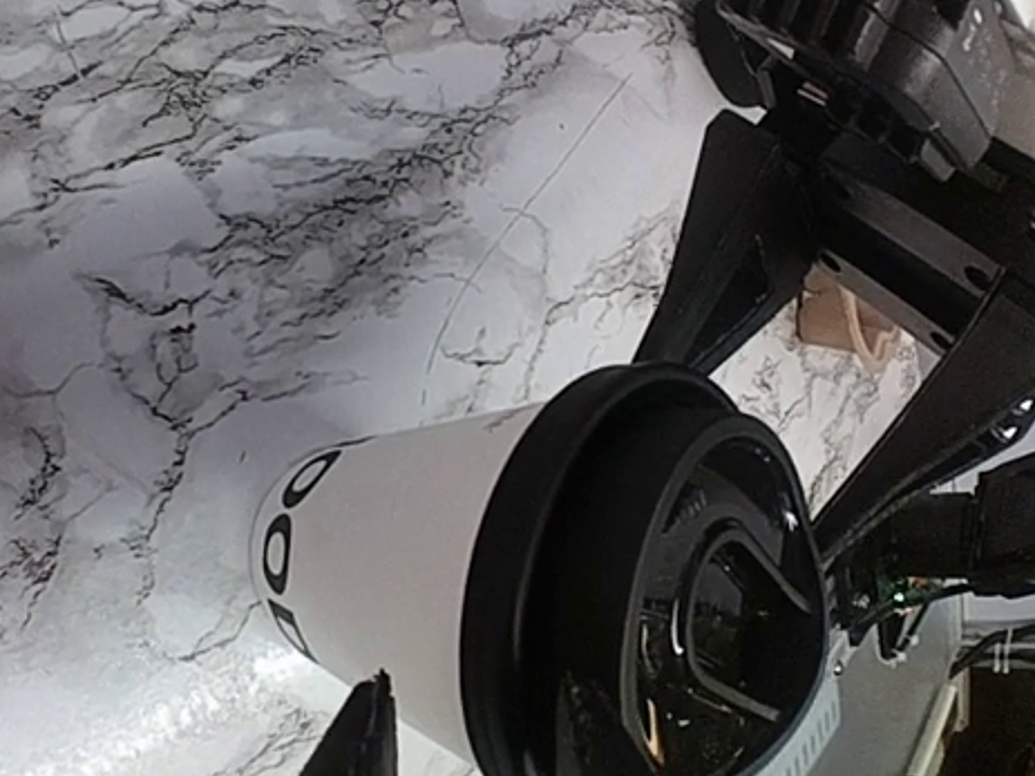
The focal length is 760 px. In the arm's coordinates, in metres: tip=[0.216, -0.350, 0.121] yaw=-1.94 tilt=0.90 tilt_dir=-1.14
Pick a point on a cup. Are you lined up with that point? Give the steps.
Cup: pixel (606, 535)
Spot straight below the gripper: (188, 589)
Offset right in the picture ≈ 0.022 m
Offset up in the picture ≈ 0.024 m
Picture right, in the arm's axes = (cos(yaw), sin(yaw)) = (cos(-1.94), sin(-1.94)) = (-0.361, -0.933)
Picture up, in the arm's axes = (-sin(yaw), cos(yaw)) = (0.933, -0.361)
Move = offset right × picture right + offset up × picture up = 0.022 × (-0.361, -0.933) + 0.024 × (0.933, -0.361) = (0.014, -0.029) m
New position = tip + move = (0.216, -0.350) + (0.014, -0.029) = (0.230, -0.379) m
Distance to move = √(0.014² + (-0.029)²) = 0.032 m
Lined up (within 0.02 m)? 0.032 ≥ 0.02, so no
